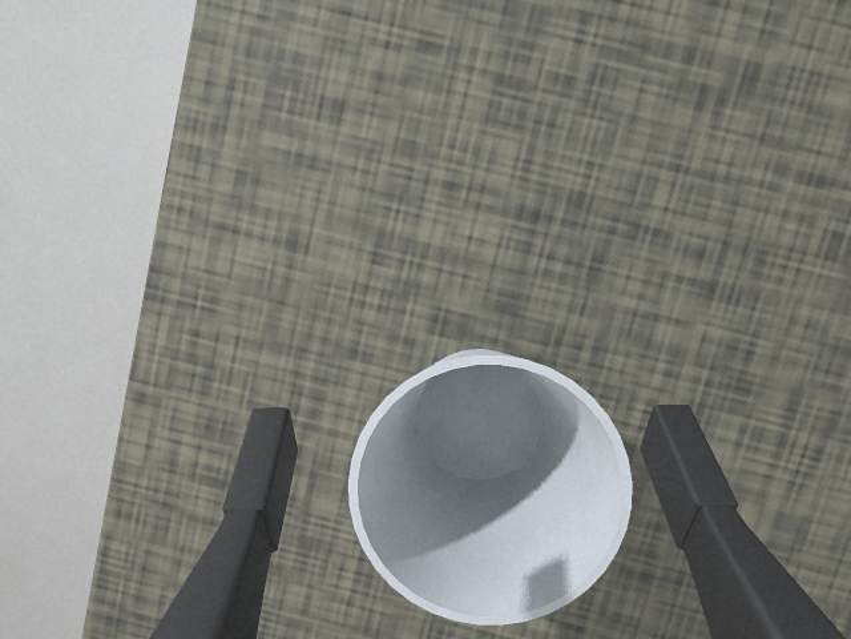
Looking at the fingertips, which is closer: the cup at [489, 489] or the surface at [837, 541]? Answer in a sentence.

I'd say the cup at [489, 489].

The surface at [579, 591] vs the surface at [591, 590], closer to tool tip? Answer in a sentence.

My pick is the surface at [579, 591].

